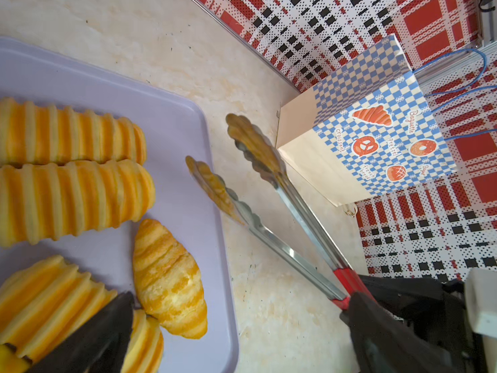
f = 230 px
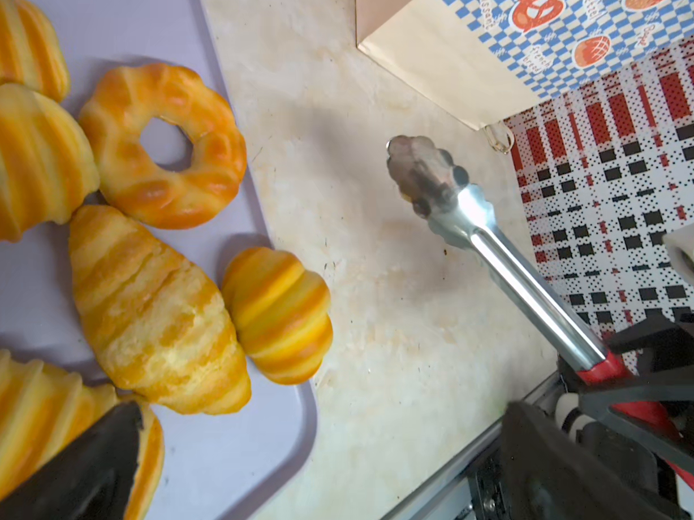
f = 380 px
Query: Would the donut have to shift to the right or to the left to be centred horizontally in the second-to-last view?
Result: left
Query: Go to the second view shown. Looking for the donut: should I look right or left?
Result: left
